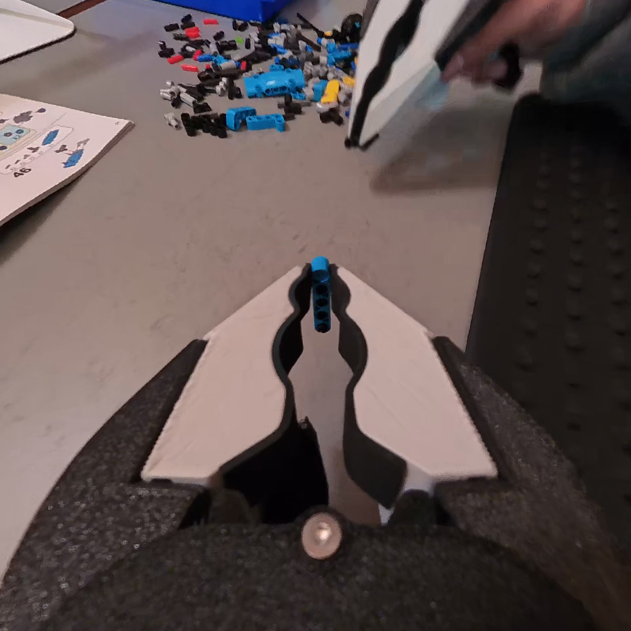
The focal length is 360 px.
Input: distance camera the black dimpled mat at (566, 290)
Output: 20.6 cm
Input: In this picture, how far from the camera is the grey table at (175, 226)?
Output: 24.8 cm
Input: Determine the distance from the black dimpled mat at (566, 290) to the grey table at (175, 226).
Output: 25.0 cm
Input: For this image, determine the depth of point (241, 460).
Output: 6.7 cm
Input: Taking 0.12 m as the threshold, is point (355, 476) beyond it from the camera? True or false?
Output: False
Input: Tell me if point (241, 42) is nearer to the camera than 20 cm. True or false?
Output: False
